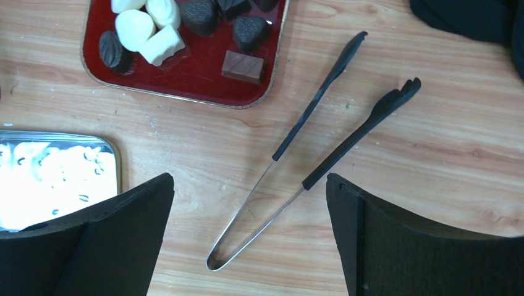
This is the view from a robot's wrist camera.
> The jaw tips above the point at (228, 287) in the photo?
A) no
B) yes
B) yes
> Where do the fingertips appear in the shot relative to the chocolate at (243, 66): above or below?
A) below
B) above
A) below
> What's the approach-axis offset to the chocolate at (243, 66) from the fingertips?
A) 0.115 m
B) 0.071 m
A) 0.115 m
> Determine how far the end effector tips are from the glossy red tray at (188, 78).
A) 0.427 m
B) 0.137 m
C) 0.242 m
B) 0.137 m
